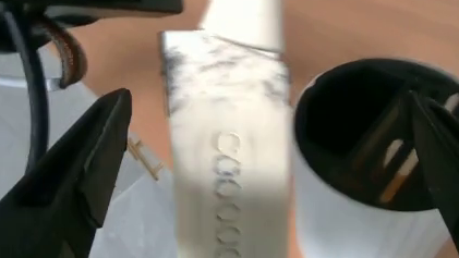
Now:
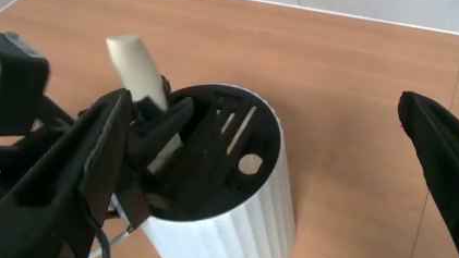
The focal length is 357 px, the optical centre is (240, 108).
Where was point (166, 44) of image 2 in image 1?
[300, 8]
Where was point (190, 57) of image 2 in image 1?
[326, 25]
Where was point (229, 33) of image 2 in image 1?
[371, 7]
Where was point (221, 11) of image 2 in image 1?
out of view
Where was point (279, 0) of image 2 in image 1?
out of view
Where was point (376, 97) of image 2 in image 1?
out of view
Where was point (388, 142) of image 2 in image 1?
out of view
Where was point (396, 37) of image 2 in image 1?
out of view
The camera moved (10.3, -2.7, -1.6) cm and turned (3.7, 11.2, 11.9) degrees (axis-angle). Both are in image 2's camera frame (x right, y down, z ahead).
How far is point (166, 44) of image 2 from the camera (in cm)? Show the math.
Same point in image 1: (300, 8)
Lens distortion: small
Without the rotation = (300, 8) rotated by (-3.7, -11.2, -11.9) degrees = (211, 30)
Parallax in x = 211 - 166 = 45 px
Pixels from centre = 211 - 240 = -29 px
Depth = (focal length * move right - pixels from centre * move ahead) / parallax = (357 * 10.3 - (-29) * (-1.6)) / 45 = (3677.1 - 46.4) / 45 = 3630.7 / 45 = 80.7 cm
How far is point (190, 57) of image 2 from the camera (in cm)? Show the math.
Same point in image 1: (326, 25)
Lens distortion: small
Without the rotation = (326, 25) rotated by (-3.7, -11.2, -11.9) degrees = (239, 42)
Parallax in x = 239 - 190 = 49 px
Pixels from centre = 239 - 240 = -1 px
Depth = (focal length * move right - pixels from centre * move ahead) / parallax = (357 * 10.3 - (-1) * (-1.6)) / 49 = (3677.1 - 1.6) / 49 = 3675.5 / 49 = 75.0 cm
